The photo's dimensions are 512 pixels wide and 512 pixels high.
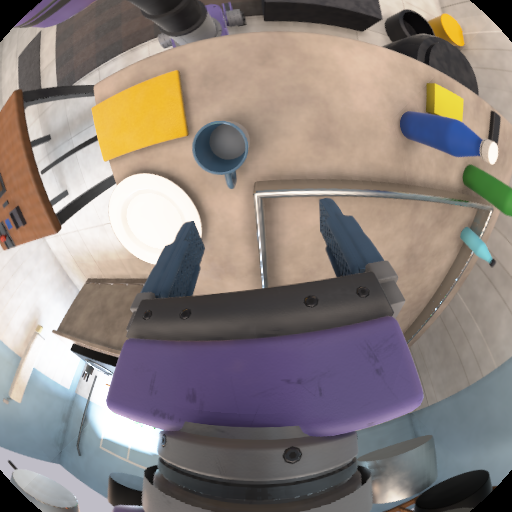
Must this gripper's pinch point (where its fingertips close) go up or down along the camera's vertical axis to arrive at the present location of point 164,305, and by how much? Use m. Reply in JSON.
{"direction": "down", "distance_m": 0.043}

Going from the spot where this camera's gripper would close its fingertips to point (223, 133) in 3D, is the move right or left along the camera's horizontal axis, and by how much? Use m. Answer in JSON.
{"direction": "left", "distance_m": 0.061}

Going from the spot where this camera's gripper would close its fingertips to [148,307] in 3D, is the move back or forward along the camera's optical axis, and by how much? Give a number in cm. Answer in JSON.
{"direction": "back", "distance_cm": 8.0}

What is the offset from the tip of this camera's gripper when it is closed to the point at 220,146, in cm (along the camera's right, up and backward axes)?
(-6.8, 18.2, -18.4)

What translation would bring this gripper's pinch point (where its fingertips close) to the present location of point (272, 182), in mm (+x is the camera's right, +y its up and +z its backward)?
(31, 119, -221)

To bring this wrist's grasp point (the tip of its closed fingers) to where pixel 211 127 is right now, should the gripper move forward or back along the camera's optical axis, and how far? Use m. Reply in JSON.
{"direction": "forward", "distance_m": 0.121}

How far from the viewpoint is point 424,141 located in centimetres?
23.3

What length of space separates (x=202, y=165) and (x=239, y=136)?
10.7cm

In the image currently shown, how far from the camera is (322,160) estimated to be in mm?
352

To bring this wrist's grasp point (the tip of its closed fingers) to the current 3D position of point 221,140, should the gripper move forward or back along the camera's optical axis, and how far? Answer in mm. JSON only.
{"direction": "forward", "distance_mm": 177}

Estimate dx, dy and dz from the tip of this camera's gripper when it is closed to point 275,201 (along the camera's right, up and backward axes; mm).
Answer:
(40, 91, -262)

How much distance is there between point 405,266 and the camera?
0.524 meters

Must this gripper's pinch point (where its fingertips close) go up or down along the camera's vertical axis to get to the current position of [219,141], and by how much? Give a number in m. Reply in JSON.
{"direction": "up", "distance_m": 0.190}

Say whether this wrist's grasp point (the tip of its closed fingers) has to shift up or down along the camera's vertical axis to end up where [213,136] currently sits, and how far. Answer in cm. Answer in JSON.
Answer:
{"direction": "up", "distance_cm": 19.8}

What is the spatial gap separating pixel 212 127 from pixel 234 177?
10.1 centimetres

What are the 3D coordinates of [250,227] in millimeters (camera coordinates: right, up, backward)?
(-13, 65, -456)

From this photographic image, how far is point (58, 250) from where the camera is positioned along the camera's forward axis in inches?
64.42

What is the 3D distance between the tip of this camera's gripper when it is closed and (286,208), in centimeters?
29.0

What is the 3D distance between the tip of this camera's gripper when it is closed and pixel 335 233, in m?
0.065

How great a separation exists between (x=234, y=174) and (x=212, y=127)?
0.098 m
